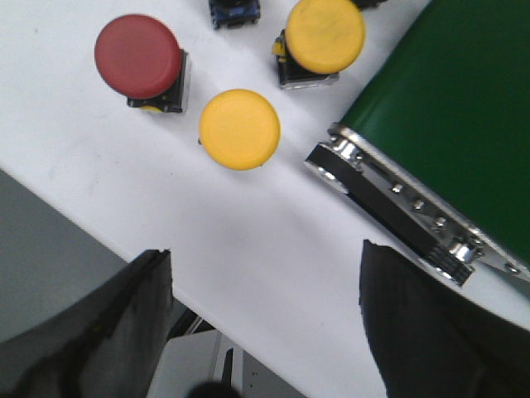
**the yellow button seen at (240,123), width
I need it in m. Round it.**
0.04 m

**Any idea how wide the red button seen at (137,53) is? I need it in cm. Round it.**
4 cm

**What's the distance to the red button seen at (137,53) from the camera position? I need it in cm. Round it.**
18 cm

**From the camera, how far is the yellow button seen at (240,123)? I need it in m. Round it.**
0.19 m

